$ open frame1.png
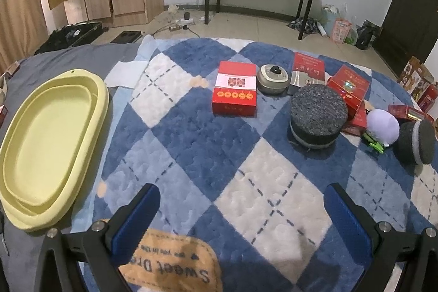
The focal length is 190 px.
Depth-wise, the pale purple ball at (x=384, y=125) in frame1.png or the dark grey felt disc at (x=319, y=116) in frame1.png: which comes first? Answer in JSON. {"value": "dark grey felt disc"}
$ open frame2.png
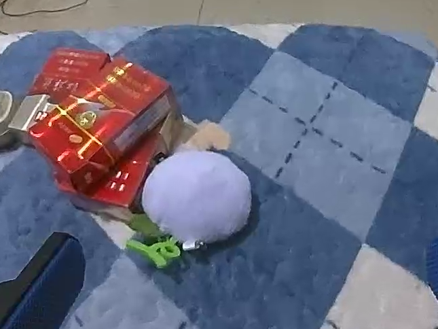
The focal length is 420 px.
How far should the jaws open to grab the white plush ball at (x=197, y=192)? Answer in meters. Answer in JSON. {"value_m": 0.064}
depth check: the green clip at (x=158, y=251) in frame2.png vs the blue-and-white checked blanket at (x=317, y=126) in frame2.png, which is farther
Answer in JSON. {"value": "blue-and-white checked blanket"}
